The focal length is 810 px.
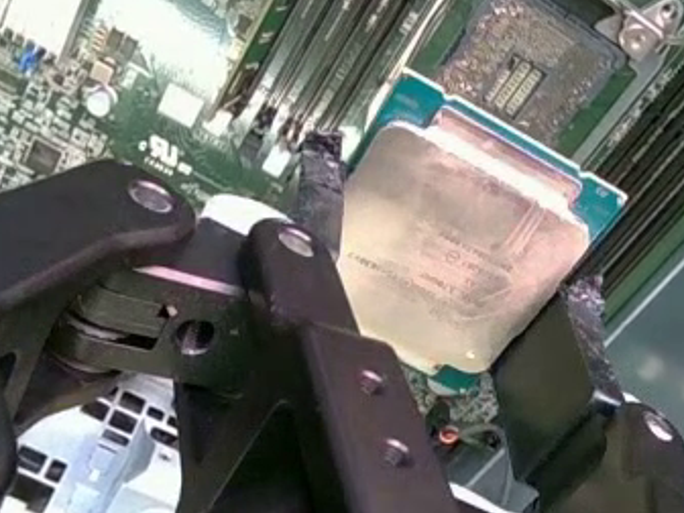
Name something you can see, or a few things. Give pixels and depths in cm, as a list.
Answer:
- cpu (483,222): 13.9 cm

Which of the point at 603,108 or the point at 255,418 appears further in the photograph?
the point at 603,108

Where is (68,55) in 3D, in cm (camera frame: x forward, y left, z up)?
(28.6, 9.4, 6.9)

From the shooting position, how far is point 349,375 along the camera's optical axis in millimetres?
84

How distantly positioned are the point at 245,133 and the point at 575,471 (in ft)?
0.620

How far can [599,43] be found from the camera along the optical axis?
26.8cm

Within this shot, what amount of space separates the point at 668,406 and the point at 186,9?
0.209m

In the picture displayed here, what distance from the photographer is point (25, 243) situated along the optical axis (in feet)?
0.280

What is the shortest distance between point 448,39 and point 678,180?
0.098 metres

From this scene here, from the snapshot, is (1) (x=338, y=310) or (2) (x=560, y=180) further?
(2) (x=560, y=180)

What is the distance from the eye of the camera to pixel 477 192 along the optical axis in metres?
0.137

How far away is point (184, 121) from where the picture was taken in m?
0.296

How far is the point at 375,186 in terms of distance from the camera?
0.138 m

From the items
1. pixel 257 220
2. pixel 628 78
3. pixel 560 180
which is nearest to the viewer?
pixel 257 220

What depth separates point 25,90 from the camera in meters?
0.295

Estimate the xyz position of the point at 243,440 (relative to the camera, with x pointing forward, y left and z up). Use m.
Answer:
(0.093, 0.011, -0.021)

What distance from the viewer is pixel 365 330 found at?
0.152 meters
